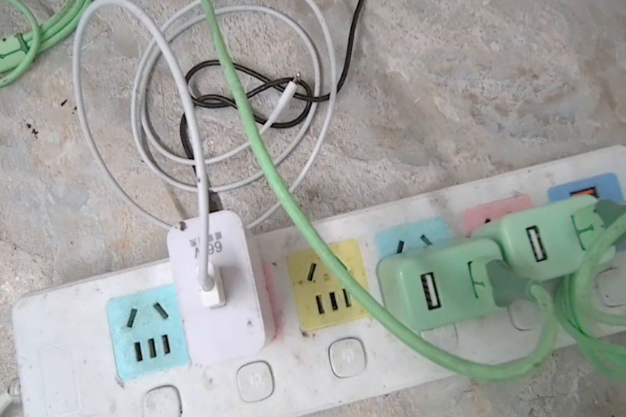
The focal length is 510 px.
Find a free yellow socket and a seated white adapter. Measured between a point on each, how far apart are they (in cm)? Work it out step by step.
Free yellow socket: at (329, 305), depth ≈ 23.2 cm
Seated white adapter: at (228, 324), depth ≈ 18.2 cm
Gap across the image ≈ 4.0 cm
Depth gap = 23.2 − 18.2 = 5.0 cm
Distance = √(gap across the image² + depth gap²) = √(4.0² + 5.0²) = 6.4 cm
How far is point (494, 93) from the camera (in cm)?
28.0
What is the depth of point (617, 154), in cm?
24.2
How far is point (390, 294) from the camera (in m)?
0.205
